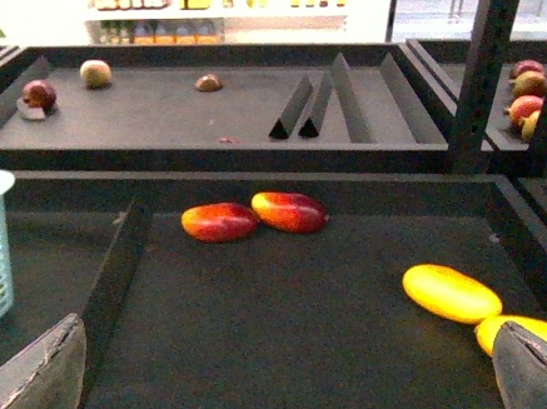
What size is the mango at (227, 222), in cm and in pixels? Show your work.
Actual span ≈ 12.3 cm
Edges: (182, 222), (258, 222)
Apparent span = 258 - 182 = 76 px
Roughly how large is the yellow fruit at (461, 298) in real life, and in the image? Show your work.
Actual span ≈ 12.2 cm
Edges: (405, 272), (495, 315)
Apparent span = √((495 - 405)² + (315 - 272)²) = 100 px
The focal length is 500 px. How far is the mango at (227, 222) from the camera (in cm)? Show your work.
Depth = focal length × actual span / apparent span = 500 × 12.3 / 76 = 80.9 cm
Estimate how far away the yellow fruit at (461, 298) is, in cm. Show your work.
Depth = focal length × actual span / apparent span = 500 × 12.2 / 100 = 61.0 cm
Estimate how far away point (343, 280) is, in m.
0.725
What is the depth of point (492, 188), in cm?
82.7
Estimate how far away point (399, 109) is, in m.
1.233
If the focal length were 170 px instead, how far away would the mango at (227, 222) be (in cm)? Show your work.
Depth = focal length × actual span / apparent span = 170 × 12.3 / 76 = 27.5 cm
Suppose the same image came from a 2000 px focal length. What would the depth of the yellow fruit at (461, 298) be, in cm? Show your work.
Depth = focal length × actual span / apparent span = 2000 × 12.2 / 100 = 244.0 cm
